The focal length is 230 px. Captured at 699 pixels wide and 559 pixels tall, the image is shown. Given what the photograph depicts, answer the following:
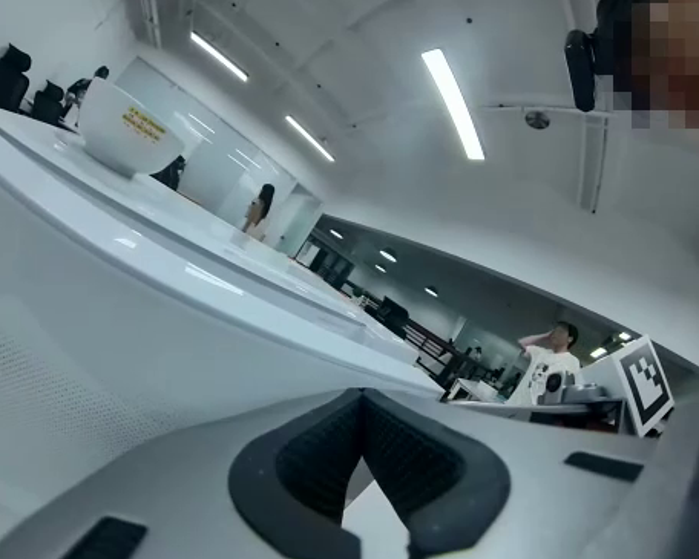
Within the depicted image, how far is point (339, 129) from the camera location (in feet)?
14.25

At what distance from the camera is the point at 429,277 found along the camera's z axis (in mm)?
4587

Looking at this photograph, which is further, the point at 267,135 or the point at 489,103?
the point at 267,135

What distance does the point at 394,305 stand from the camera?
202.2 centimetres

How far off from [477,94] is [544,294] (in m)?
2.56

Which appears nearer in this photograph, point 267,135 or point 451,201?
point 451,201

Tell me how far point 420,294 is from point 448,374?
84.78 inches

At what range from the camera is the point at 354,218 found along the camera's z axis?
4.66m

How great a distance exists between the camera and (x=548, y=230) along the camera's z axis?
2387 millimetres

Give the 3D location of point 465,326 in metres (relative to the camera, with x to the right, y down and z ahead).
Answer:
(2.226, 0.924, 4.112)

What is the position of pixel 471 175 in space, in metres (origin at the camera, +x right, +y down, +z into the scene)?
(1.951, -1.691, 3.262)

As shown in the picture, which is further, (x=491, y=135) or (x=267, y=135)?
(x=267, y=135)

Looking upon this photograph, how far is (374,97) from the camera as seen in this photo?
3116 millimetres

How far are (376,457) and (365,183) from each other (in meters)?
5.16

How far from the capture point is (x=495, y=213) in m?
2.89

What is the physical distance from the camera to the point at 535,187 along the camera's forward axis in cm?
257.1

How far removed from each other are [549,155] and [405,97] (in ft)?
6.94

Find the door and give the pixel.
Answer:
[103,319]
